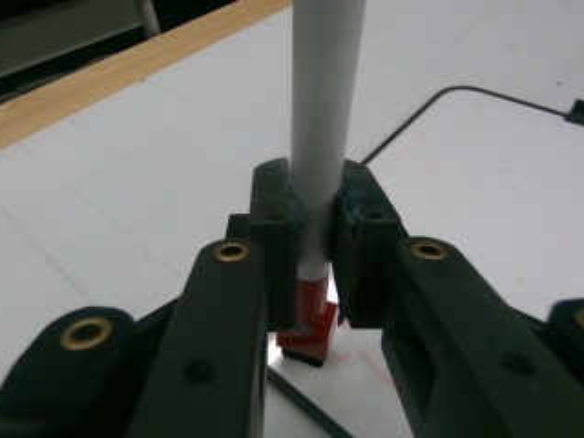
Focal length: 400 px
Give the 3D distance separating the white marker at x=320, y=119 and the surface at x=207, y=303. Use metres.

0.045 m

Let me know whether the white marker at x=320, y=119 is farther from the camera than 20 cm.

no

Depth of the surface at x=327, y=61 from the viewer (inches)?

3.0 in

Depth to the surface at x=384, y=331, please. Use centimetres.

8.9 cm

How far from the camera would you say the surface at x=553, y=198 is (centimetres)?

17.3 cm

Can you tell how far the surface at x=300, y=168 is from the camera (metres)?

0.093 m

